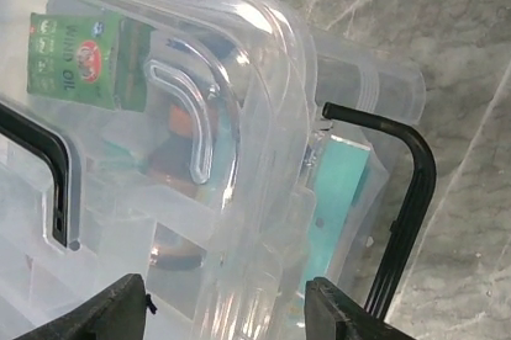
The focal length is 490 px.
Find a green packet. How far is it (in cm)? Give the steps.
Position in the image: (84, 57)
Edges: (84, 103), (92, 16)
Span in pixels = √((92 − 84)² + (103 − 16)²) = 87 px
Real span ≈ 3.1 cm
Depth = focal length × real span ÷ span in pixels = 490 × 3.1 ÷ 87 = 17.5 cm
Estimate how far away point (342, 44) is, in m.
0.247
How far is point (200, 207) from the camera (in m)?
0.150
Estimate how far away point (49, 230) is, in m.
0.208
